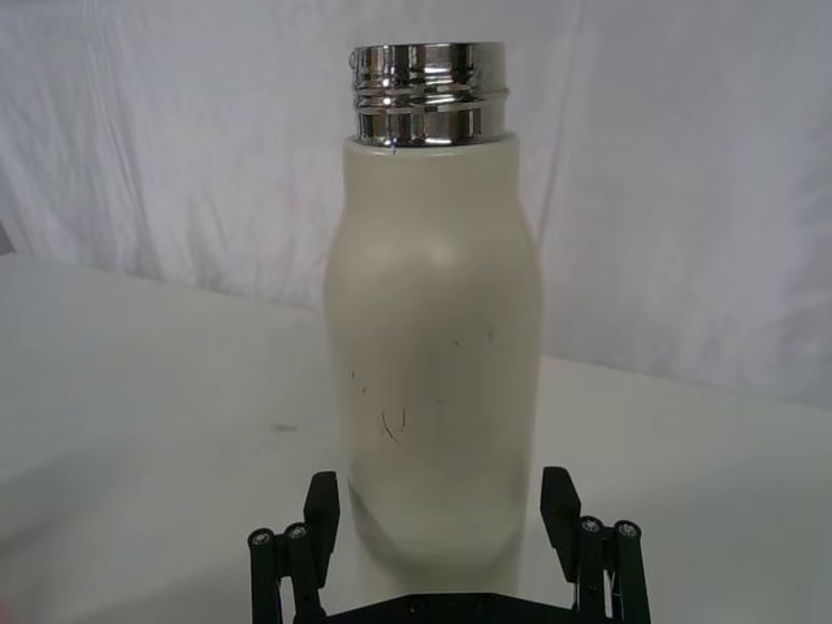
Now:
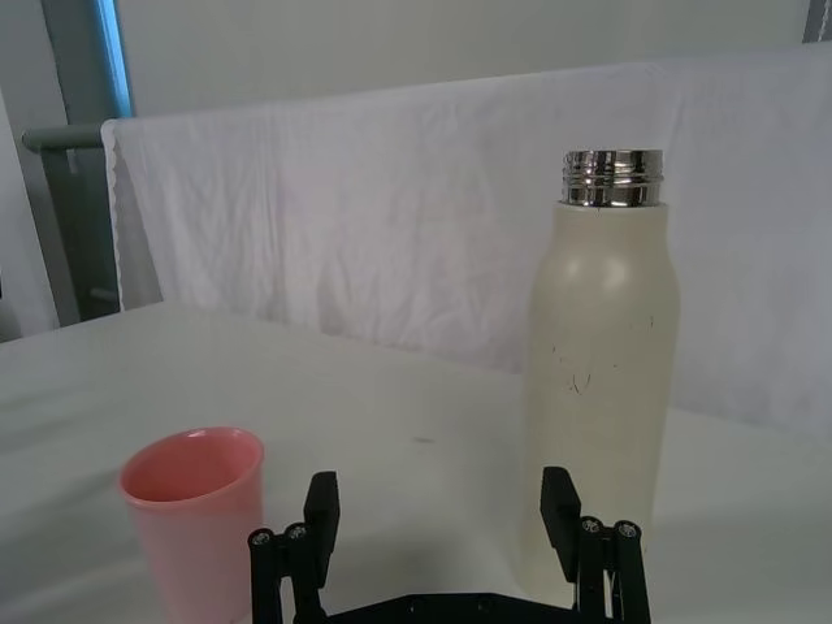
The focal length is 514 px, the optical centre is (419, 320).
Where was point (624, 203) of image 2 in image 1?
[446, 139]
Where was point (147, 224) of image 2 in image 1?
out of view
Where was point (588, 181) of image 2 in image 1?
[386, 101]
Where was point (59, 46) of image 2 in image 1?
out of view
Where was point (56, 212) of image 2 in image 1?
out of view
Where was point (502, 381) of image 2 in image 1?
hidden
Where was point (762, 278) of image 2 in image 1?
[677, 210]
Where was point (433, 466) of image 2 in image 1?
[291, 463]
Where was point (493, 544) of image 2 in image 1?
[347, 573]
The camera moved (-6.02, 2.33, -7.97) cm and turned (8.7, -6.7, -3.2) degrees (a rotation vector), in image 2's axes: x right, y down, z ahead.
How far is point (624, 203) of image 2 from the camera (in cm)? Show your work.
In image 1: (446, 139)
Lens distortion: small
With the camera's turn undone = (446, 139) rotated by (-8.7, 6.7, 3.2) degrees = (512, 224)
Parallax in x = 512 − 624 = -112 px
Pixels from centre = 512 − 419 = 93 px
Depth = (focal length × move right − pixels from centre × move ahead) / parallax = (514 × (-6.02) − 93 × (-7.97)) / (-112) = (-3094.28 − (-741.21)) / (-112) = -2353.07 / (-112) = 21.0 cm
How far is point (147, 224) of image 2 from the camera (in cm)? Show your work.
In image 1: out of view, so can't triangulate
Estimated depth ≈ 95.1 cm
